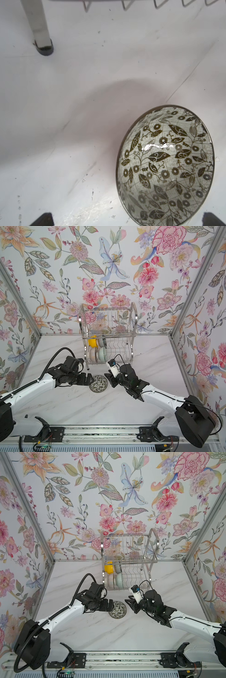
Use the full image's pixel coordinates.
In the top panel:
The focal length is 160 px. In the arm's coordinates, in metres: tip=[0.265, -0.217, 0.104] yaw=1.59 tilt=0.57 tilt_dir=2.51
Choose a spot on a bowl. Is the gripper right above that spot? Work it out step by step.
Bowl: pixel (165, 167)
Going straight down, the gripper lands at: (96, 177)
Error right in the image ~ 0.092 m
Error up in the image ~ 0.006 m
Image right, in the arm's axes = (cos(yaw), sin(yaw)) = (cos(1.59), sin(1.59)) = (-0.019, 1.000)
Image up, in the arm's axes = (-sin(yaw), cos(yaw)) = (-1.000, -0.019)
Move = error right * image right + error up * image up = 0.092 * (-0.019, 1.000) + 0.006 * (-1.000, -0.019) = (-0.008, 0.092) m
Goal = tip + move = (0.265, -0.217) + (-0.008, 0.092) = (0.257, -0.125) m
Length of the move = sqrt((-0.008)**2 + 0.092**2) = 0.092 m
Lined up (within 0.02 m)? 0.092 >= 0.02, so no
